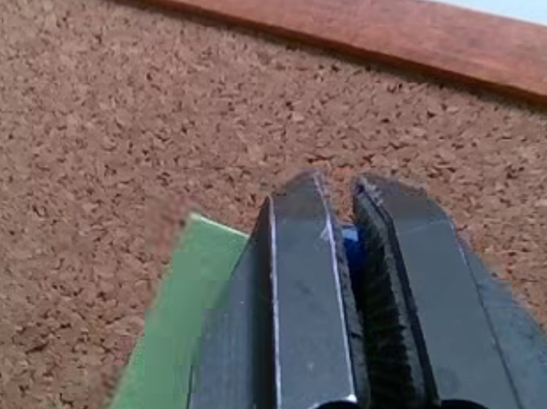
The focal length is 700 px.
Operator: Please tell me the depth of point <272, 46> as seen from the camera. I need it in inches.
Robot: About 5.7 in
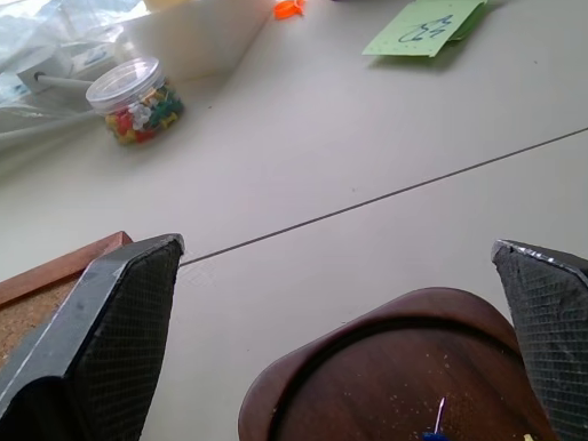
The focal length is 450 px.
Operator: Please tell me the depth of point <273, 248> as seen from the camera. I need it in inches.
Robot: About 8.7 in
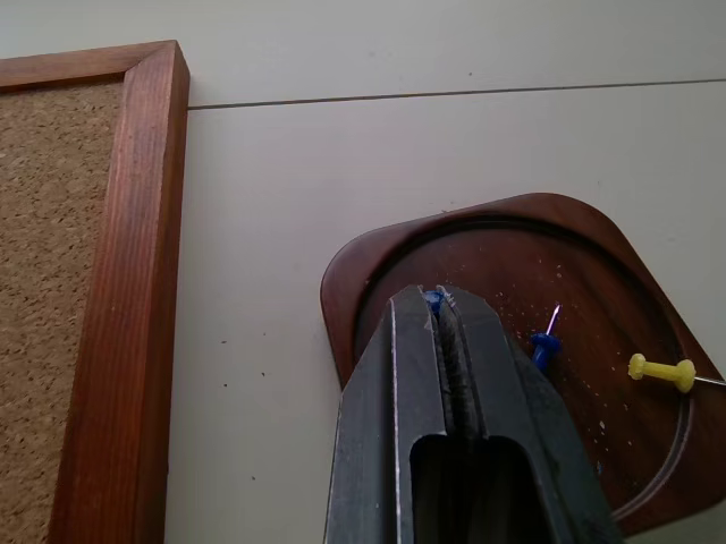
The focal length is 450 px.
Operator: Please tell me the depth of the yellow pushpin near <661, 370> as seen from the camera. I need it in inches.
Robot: About 4.5 in
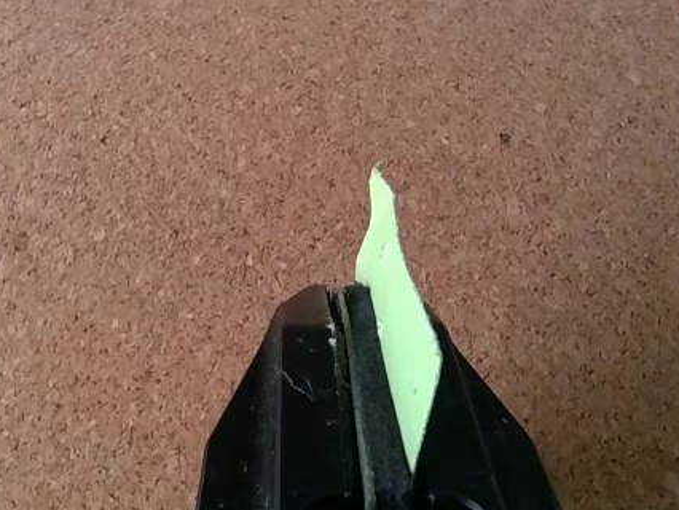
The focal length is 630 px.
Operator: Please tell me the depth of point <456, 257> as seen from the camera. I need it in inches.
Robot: About 6.0 in
